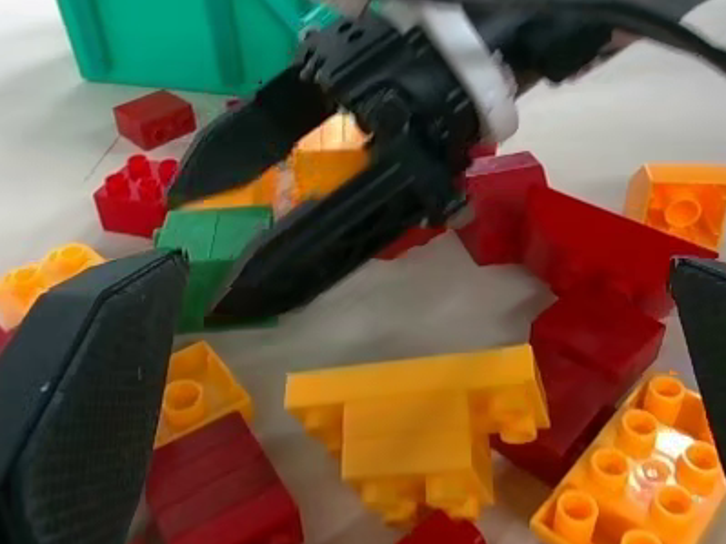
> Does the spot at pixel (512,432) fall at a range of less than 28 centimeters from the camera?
Yes.
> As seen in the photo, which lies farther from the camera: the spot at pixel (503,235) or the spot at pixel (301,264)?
The spot at pixel (503,235) is the more distant one.
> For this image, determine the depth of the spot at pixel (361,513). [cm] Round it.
Approximately 19 centimeters.
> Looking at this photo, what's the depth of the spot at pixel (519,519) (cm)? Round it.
Its depth is about 19 centimeters.
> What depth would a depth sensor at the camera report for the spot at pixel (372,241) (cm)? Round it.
Looks like 21 centimeters.
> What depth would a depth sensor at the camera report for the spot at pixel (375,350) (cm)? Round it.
Around 24 centimeters.
